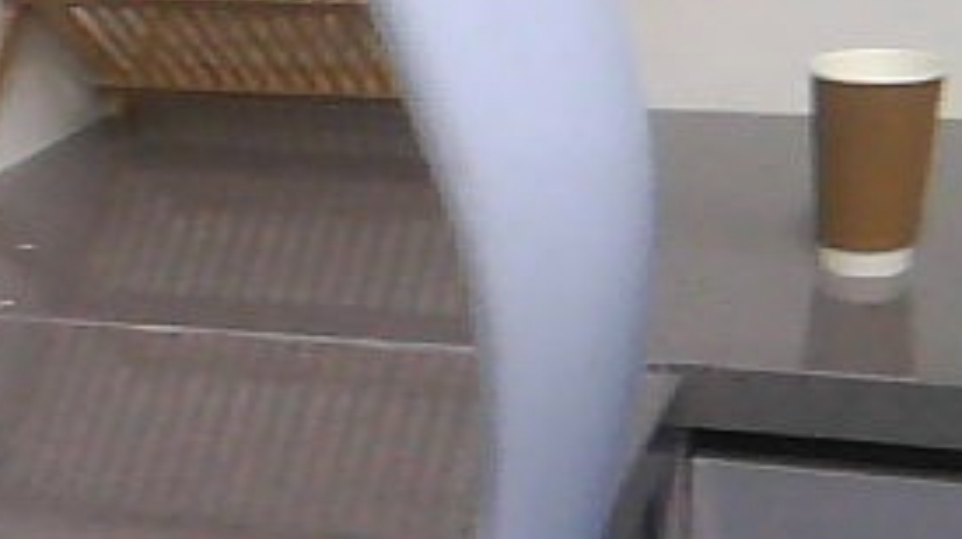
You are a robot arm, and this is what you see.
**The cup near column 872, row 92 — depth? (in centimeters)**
Its depth is about 105.3 cm.

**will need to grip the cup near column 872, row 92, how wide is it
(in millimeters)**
Somewhere near 71 mm.

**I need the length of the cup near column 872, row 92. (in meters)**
I'd put the cup near column 872, row 92 at 0.148 m.

